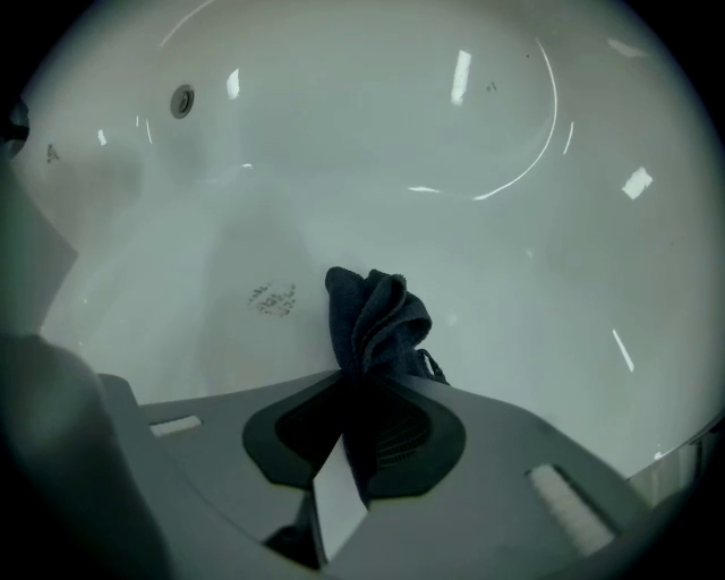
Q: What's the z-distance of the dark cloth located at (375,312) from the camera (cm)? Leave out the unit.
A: 11.0
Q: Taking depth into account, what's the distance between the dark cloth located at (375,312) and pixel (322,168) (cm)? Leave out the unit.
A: 24.6
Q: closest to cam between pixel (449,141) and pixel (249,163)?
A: pixel (449,141)
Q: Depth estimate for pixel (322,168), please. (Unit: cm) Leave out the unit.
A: 23.2
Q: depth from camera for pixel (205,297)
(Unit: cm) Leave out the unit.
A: 13.7
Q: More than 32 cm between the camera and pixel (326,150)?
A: No.
